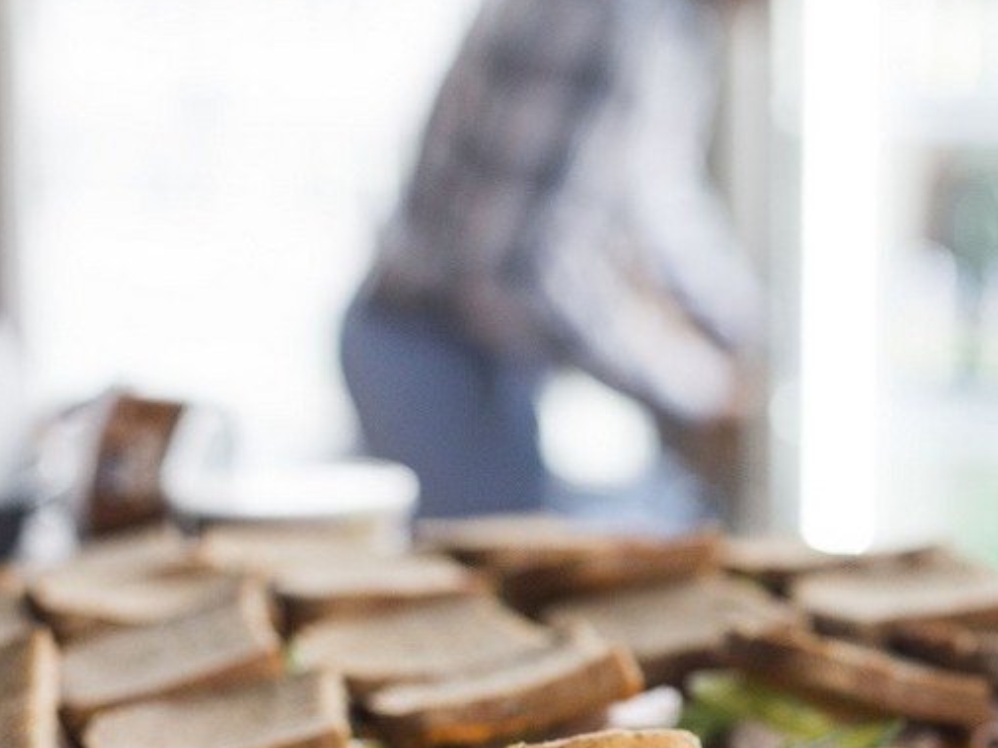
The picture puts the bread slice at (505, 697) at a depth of 43 inches.
